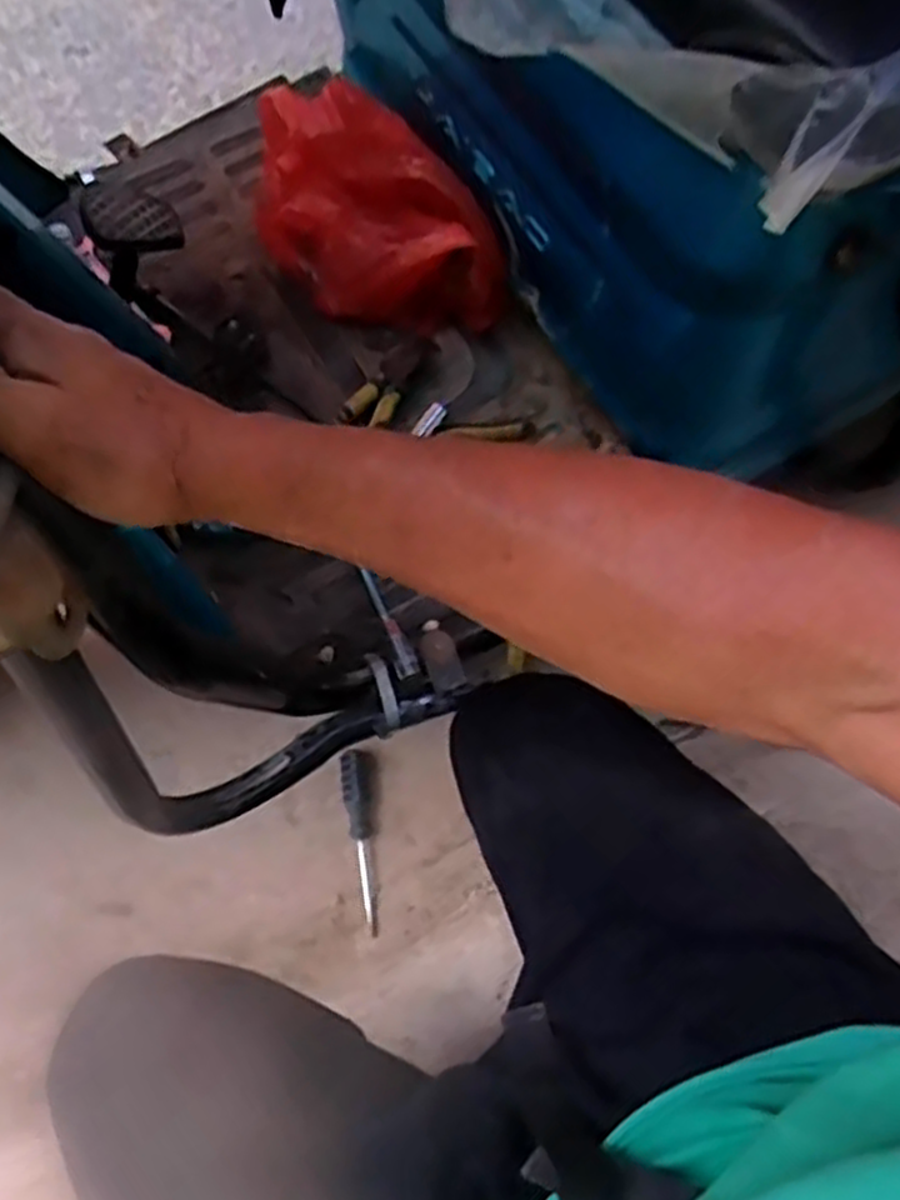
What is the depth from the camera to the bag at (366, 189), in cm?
80.8
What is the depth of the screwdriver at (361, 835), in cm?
95.8
